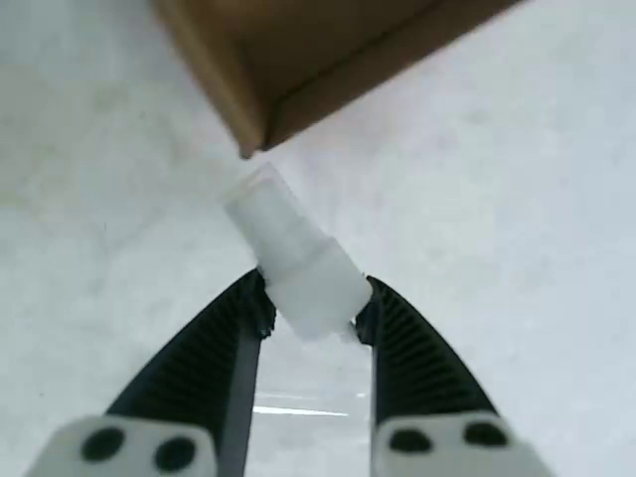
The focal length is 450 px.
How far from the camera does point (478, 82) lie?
15.2 cm

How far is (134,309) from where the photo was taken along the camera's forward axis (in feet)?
0.557

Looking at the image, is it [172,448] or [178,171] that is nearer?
[172,448]

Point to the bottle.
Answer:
(297, 260)

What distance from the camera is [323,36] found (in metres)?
0.146

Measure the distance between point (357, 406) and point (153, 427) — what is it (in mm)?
135

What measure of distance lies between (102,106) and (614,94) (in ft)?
0.573

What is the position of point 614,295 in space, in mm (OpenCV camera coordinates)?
(125, 25, 195)

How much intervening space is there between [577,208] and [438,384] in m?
0.117

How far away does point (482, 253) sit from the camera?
0.178 m

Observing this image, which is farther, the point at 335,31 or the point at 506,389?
the point at 506,389

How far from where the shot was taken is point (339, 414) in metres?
0.199

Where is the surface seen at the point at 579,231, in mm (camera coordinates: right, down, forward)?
(101, -3, 179)

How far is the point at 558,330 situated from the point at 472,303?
0.045 m

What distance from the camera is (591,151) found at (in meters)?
0.167

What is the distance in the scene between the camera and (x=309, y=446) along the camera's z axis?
0.669 feet

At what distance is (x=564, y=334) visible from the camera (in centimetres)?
19.9

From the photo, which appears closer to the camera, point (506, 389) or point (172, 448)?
point (172, 448)
